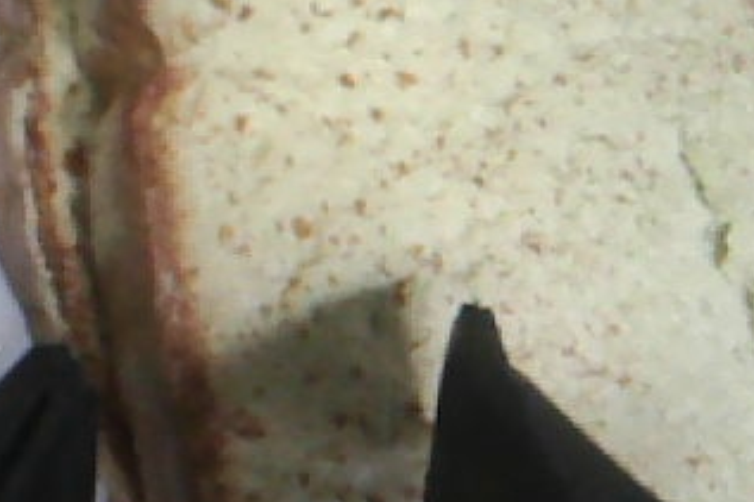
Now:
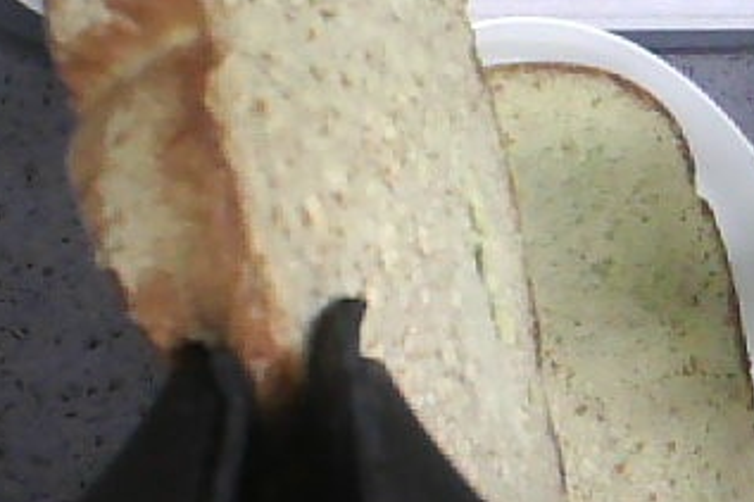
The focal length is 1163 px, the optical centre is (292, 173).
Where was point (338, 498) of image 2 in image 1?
on the gripper
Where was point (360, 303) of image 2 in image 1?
moved
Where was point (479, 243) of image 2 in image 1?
moved
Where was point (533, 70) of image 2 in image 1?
out of view
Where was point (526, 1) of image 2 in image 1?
out of view
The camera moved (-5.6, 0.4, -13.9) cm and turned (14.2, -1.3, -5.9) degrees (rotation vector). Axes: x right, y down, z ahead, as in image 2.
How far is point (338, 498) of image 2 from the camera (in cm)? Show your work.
Same point in image 1: it moves with the camera, so can't triangulate
Depth by eye ~ 10.1 cm
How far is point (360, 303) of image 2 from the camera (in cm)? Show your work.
Same point in image 1: it moved, so can't triangulate
Depth by eye ~ 13.3 cm
